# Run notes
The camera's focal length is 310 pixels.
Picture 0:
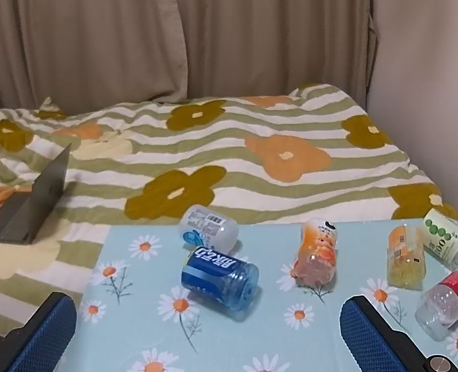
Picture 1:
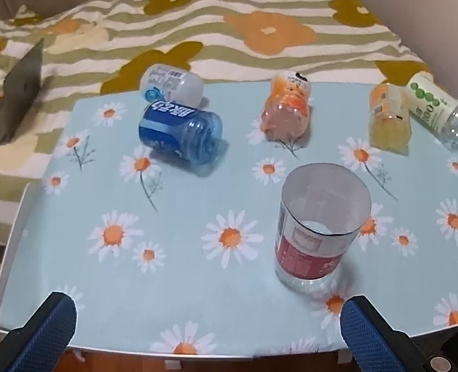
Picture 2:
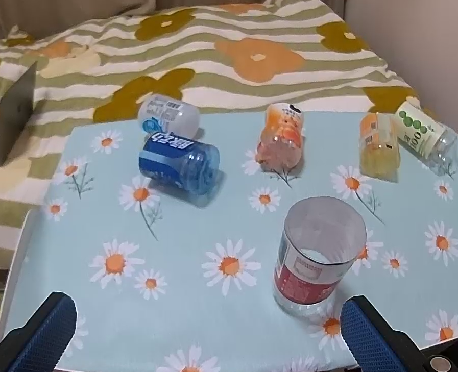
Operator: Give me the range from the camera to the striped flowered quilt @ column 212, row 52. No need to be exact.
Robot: 0.9 m
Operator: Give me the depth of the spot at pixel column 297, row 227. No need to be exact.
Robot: 0.2 m
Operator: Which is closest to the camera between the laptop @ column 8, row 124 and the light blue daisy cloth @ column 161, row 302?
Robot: the light blue daisy cloth
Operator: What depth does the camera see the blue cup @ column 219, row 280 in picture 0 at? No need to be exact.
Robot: 0.4 m
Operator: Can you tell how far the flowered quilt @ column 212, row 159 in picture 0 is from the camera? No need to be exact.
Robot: 1.0 m
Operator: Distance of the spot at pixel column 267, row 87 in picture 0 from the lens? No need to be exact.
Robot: 1.6 m
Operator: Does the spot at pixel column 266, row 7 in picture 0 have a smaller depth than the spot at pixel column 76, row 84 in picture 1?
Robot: no
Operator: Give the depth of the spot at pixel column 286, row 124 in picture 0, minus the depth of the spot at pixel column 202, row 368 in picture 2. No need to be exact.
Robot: 1.0 m
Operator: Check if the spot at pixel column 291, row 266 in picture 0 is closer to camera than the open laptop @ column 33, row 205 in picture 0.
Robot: yes
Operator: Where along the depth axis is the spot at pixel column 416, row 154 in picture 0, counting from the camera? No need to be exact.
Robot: 1.2 m
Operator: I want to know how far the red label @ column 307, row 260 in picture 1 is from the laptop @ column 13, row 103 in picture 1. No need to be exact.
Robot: 0.8 m
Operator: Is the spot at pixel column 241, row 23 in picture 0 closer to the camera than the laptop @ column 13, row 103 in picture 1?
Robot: no
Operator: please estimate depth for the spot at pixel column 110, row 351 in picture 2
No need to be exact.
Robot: 0.3 m
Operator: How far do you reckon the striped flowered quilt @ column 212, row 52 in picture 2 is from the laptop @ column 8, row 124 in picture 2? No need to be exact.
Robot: 0.7 m
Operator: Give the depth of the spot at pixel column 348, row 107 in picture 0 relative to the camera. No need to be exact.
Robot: 1.3 m
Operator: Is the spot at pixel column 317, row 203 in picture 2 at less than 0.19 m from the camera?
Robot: no
